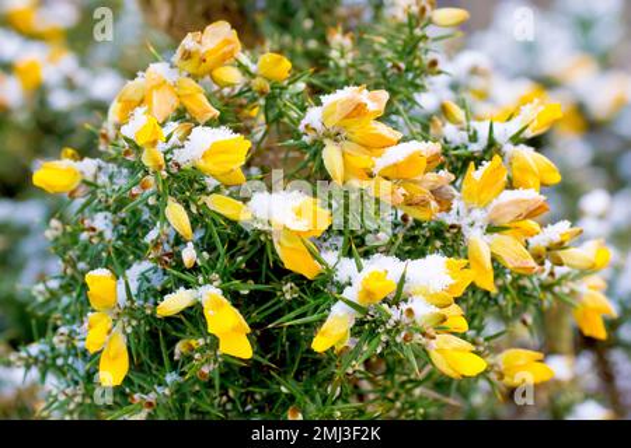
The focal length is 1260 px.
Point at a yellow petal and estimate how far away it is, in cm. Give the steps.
Pixel: (355, 107)
Edges: (323, 116), (387, 95)
Size in the image = √((387 − 323)² + (116 − 95)²) = 67 px
Real size ≈ 1.7 cm
Depth = focal length × real size / size in the image = 1260 × 1.7 / 67 = 32.0 cm
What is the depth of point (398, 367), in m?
0.38
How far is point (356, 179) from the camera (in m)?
0.32
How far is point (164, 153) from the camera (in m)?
0.32
